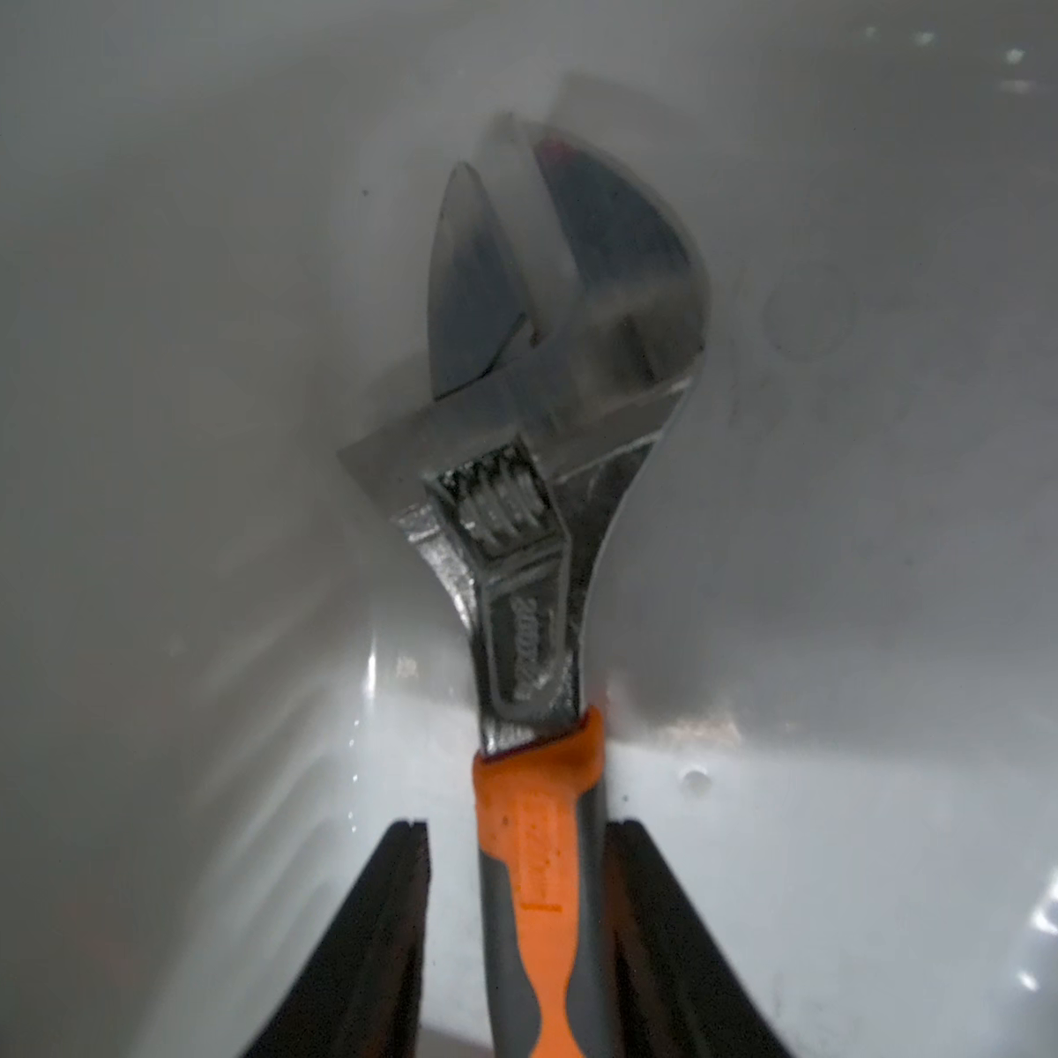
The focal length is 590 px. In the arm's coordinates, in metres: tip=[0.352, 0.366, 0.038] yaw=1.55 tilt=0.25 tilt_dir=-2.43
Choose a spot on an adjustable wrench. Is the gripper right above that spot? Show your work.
Adjustable wrench: pixel (532, 567)
Where the gripper would land: (491, 818)
Offset right in the image ≈ 0.005 m
Offset up in the image ≈ 0.043 m
Image right, in the arm's axes = (cos(yaw), sin(yaw)) = (cos(1.55), sin(1.55)) = (0.021, 1.000)
Image up, in the arm's axes = (-sin(yaw), cos(yaw)) = (-1.000, 0.021)
Move = offset right × image right + offset up × image up = 0.005 × (0.021, 1.000) + 0.043 × (-1.000, 0.021) = (-0.043, 0.006) m
Goal = tip + move = (0.352, 0.366) + (-0.043, 0.006) = (0.309, 0.372) m
Length of the move = √((-0.043)² + 0.006²) = 0.043 m
Lined up (within 0.02 m)? 0.043 ≥ 0.02, so no
